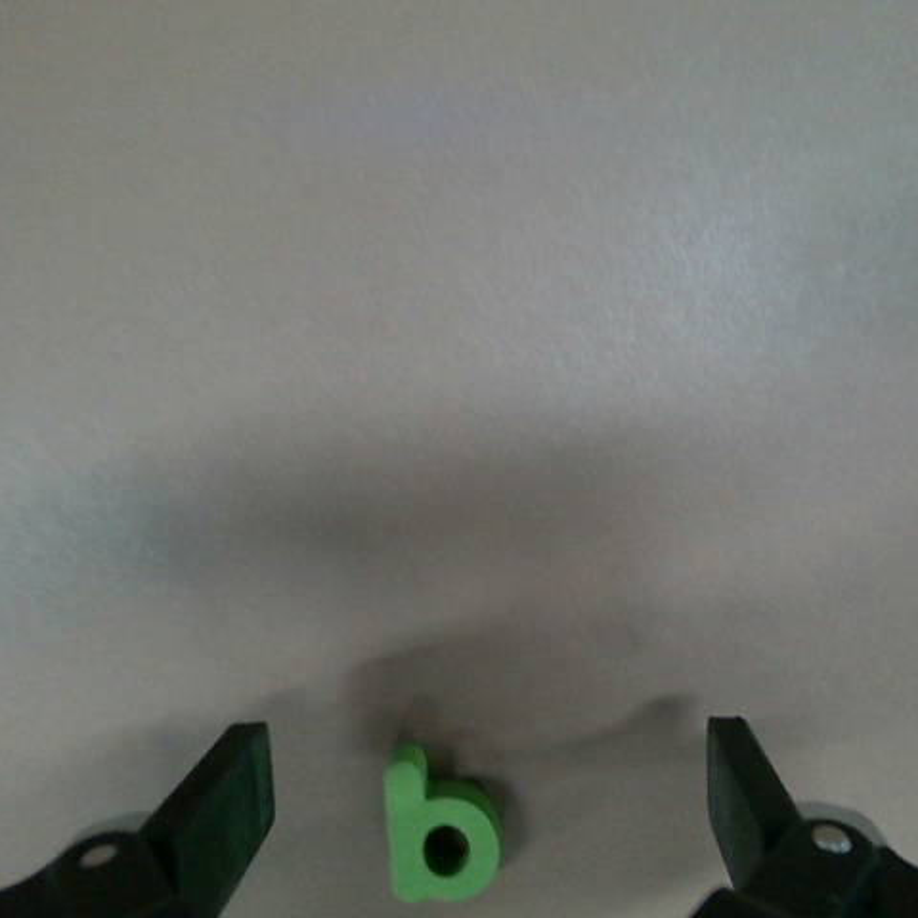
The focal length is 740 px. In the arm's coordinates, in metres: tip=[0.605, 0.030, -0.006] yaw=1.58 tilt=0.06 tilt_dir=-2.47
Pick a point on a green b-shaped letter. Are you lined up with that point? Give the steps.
Green b-shaped letter: pixel (444, 827)
Spot straight below the gripper: (491, 730)
Offset right in the picture ≈ -0.011 m
Offset up in the picture ≈ -0.023 m
Picture right, in the arm's axes = (cos(yaw), sin(yaw)) = (cos(1.58), sin(1.58)) = (-0.009, 1.000)
Picture up, in the arm's axes = (-sin(yaw), cos(yaw)) = (-1.000, -0.009)
Move = offset right × picture right + offset up × picture up = -0.011 × (-0.009, 1.000) + (-0.023) × (-1.000, -0.009) = (0.023, -0.011) m
New position = tip + move = (0.605, 0.030) + (0.023, -0.011) = (0.628, 0.019) m
Distance to move = √(0.023² + (-0.011)²) = 0.025 m
Lined up (within 0.02 m)? 0.025 ≥ 0.02, so no
